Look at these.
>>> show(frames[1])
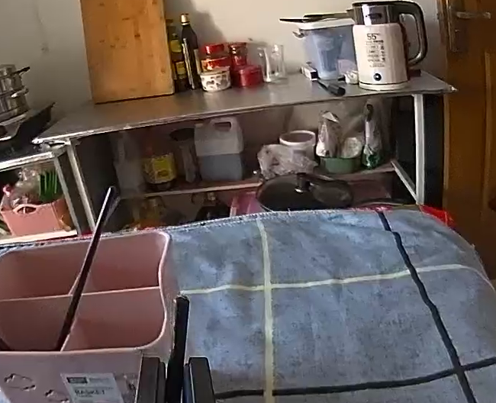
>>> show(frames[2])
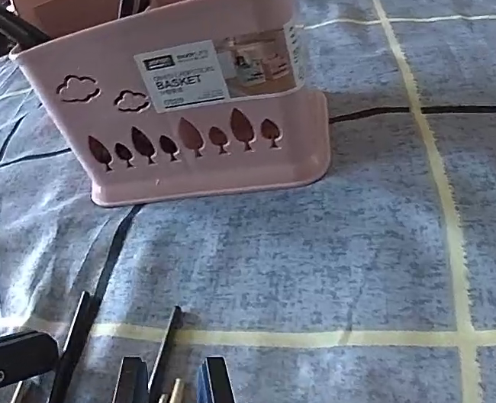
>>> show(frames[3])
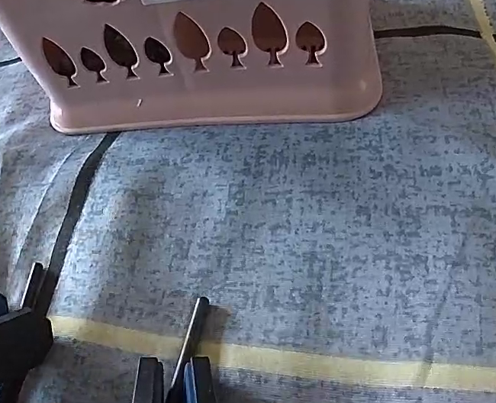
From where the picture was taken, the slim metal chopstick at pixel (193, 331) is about 0.13 m away.
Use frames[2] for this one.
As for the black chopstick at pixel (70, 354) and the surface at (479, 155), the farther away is the surface at (479, 155).
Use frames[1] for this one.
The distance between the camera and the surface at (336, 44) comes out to 1.39 m.
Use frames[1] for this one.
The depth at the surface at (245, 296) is 0.49 m.
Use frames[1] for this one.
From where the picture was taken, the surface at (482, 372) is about 0.34 m away.
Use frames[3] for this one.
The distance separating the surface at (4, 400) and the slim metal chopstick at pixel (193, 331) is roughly 0.07 m.
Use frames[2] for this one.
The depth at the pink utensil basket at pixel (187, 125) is 0.24 m.
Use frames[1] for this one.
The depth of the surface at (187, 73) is 1.59 m.
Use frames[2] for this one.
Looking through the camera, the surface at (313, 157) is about 0.25 m away.
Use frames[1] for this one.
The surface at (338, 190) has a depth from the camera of 1.43 m.
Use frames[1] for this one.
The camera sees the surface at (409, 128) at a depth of 1.52 m.
